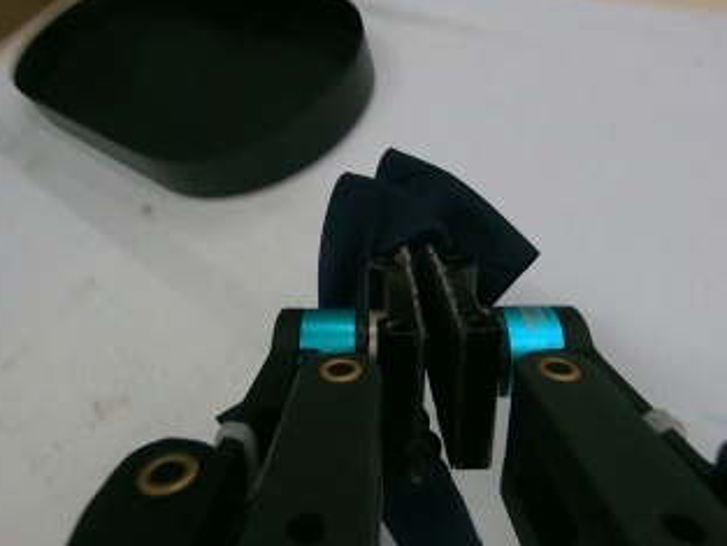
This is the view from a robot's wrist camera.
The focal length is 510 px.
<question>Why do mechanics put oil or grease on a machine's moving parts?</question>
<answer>It reduces friction, so the parts move smoothly and wear out more slowly.</answer>
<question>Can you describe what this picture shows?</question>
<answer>A black gripper with shiny turquoise parts is positioned over a dark blue piece of fabric on a whitish surface, with a black open container behind it.</answer>
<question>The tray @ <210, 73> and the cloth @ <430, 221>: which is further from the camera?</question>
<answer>tray</answer>
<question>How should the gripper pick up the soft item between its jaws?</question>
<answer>Pinch it gently but firmly near the middle and lift slowly so that it doesn't slip out.</answer>
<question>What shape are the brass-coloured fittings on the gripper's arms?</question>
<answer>Round rings</answer>
